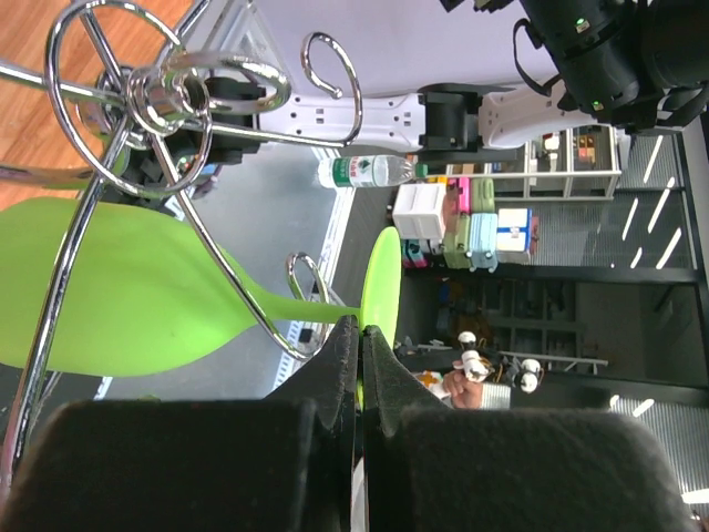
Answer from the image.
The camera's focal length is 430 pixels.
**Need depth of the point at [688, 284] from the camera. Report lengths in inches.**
The point at [688, 284] appears at a camera distance of 150.3 inches.

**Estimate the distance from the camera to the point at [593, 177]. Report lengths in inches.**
Looking through the camera, the point at [593, 177] is about 161.9 inches away.

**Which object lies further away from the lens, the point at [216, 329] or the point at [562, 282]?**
Comparing how far the point at [216, 329] and the point at [562, 282] are from the camera, the farther is the point at [562, 282].

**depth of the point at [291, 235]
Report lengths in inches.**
The z-distance from the camera to the point at [291, 235] is 33.1 inches.

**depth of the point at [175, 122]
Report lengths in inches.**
Seen from the camera, the point at [175, 122] lies at a depth of 5.4 inches.

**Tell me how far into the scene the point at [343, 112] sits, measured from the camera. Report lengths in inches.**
The point at [343, 112] sits 19.2 inches from the camera.

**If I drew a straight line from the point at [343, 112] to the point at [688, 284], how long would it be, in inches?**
As the crow flies, the point at [343, 112] to the point at [688, 284] is 175.4 inches.

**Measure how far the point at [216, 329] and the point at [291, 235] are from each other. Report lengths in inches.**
In the real scene, the point at [216, 329] and the point at [291, 235] are separated by 26.9 inches, point to point.

